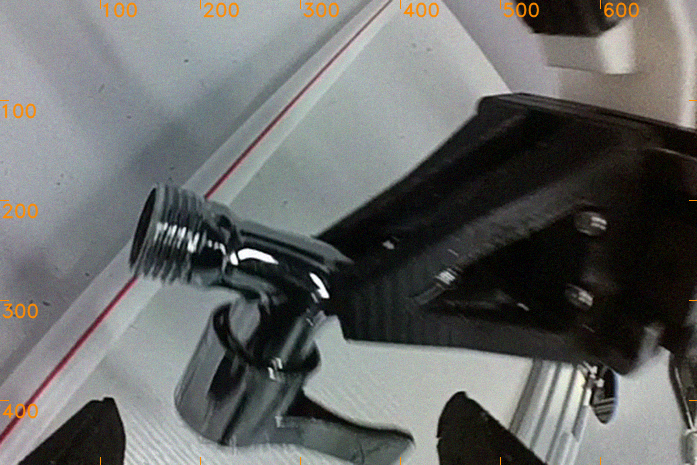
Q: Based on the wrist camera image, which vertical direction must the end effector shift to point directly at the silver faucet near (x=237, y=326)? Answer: up
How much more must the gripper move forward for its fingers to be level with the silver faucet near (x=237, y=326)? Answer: 1.8 cm
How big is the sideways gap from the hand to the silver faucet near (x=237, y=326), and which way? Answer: left by 1.2 cm
